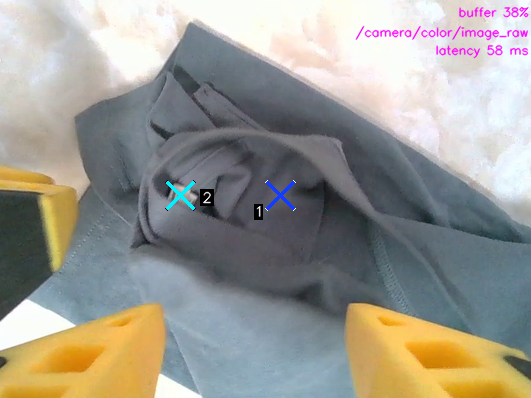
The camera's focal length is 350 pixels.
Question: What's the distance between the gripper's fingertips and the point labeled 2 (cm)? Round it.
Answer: approximately 10 cm

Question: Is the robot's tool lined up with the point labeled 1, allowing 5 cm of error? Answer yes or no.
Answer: yes

